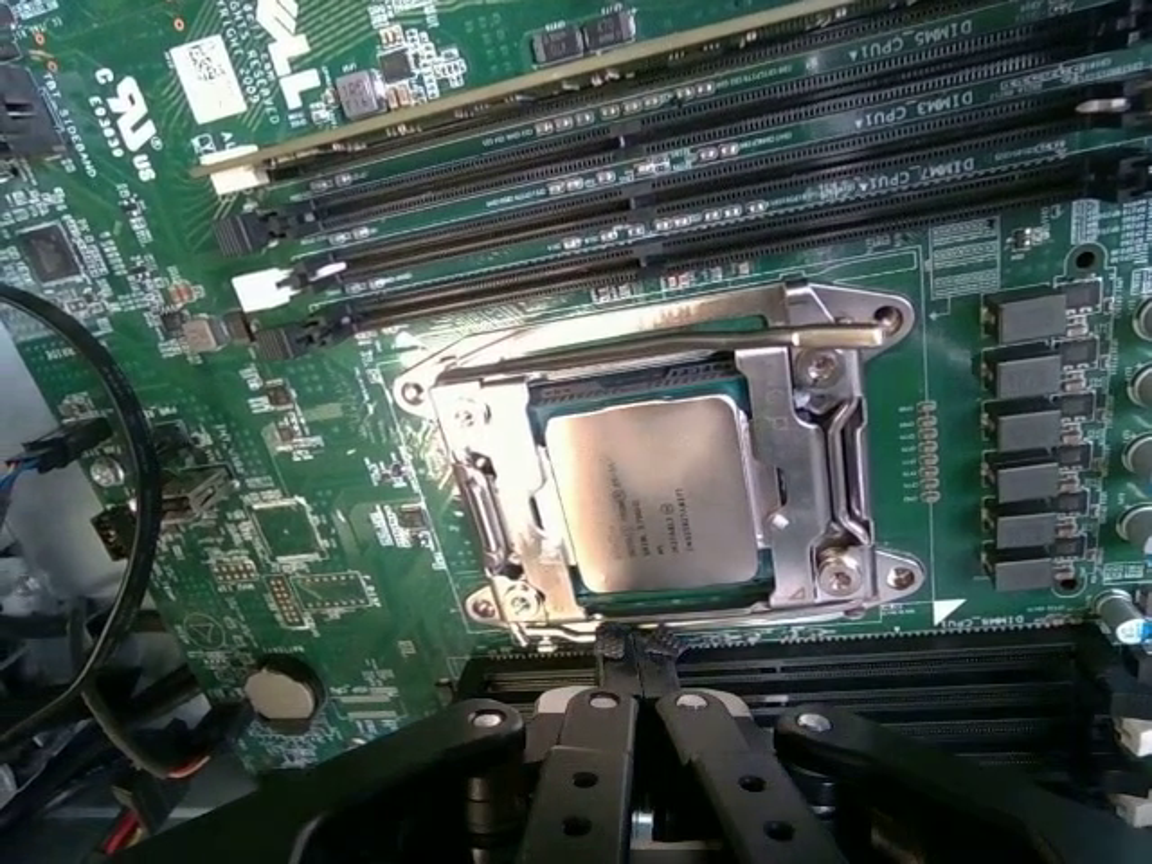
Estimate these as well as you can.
(1) How broad is the processor socket at (661, 517)?
Solution: roughly 38 mm
